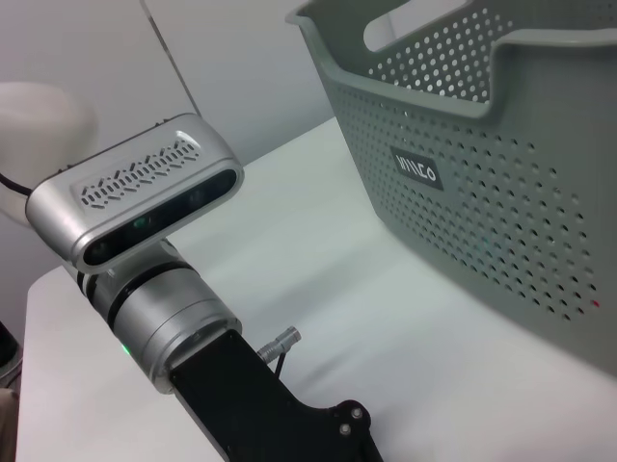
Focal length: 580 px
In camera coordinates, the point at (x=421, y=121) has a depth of 33.5 cm.
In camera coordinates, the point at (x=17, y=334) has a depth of 90.7 cm.
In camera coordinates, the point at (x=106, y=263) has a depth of 28.4 cm.
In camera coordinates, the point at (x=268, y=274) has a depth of 54.8 cm.
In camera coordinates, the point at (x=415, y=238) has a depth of 45.2 cm.
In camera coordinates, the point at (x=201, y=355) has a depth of 30.9 cm.
